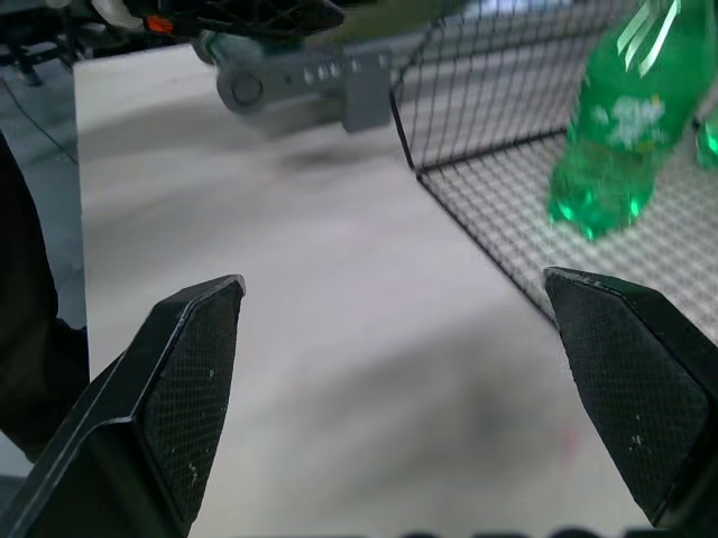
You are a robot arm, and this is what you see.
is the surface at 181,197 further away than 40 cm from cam No.
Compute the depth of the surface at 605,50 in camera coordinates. 23.3 cm.
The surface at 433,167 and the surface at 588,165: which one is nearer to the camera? The surface at 588,165.
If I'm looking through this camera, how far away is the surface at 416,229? 29.6 cm.
